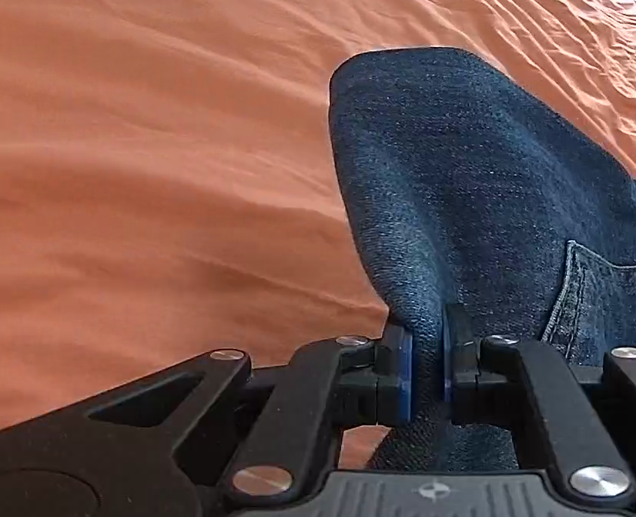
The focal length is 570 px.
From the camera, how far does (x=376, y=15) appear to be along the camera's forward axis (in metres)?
0.615

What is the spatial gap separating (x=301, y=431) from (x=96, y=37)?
0.475m

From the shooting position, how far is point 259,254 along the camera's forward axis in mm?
397

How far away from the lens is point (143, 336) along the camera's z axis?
33.6cm

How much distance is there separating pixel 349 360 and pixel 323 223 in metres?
0.320

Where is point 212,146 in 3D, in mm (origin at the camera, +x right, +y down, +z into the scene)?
(-82, -83, 431)

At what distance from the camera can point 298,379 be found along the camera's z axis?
94mm

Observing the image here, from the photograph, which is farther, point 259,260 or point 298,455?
point 259,260

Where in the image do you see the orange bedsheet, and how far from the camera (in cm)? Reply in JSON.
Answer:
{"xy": [85, 94], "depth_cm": 42.0}

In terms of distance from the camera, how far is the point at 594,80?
691 millimetres

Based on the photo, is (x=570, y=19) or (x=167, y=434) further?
(x=570, y=19)

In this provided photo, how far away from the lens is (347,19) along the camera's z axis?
1.937ft

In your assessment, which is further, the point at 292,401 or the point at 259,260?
the point at 259,260

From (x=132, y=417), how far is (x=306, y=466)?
3.4 cm

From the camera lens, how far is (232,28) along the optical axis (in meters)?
0.516

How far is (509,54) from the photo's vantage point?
0.655 metres

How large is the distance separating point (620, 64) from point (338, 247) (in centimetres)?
64.0

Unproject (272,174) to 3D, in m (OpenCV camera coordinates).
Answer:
(-0.035, -0.063, 0.435)

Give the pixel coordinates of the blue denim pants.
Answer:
(508, 217)
